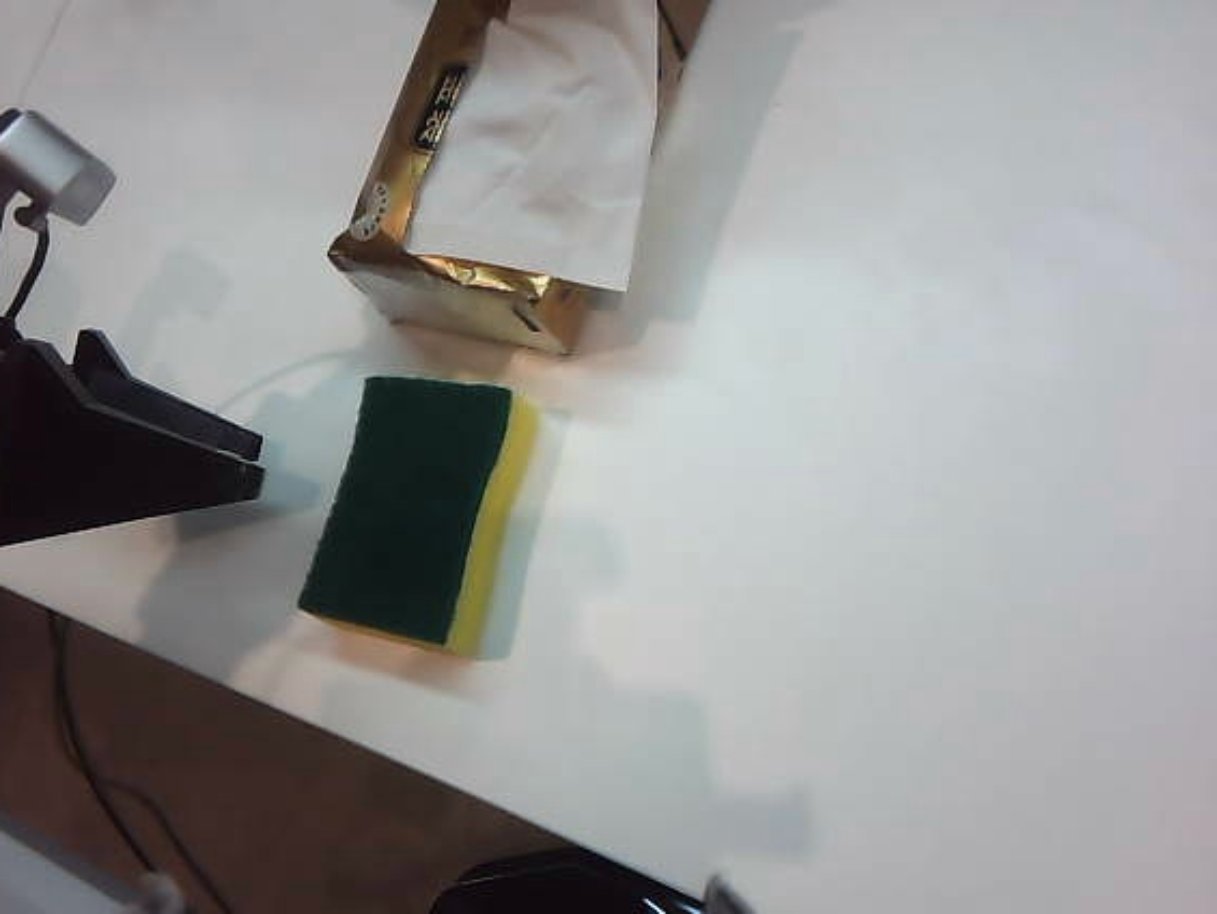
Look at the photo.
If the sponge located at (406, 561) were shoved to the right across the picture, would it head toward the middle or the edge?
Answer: The middle
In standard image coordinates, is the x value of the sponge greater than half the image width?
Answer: No
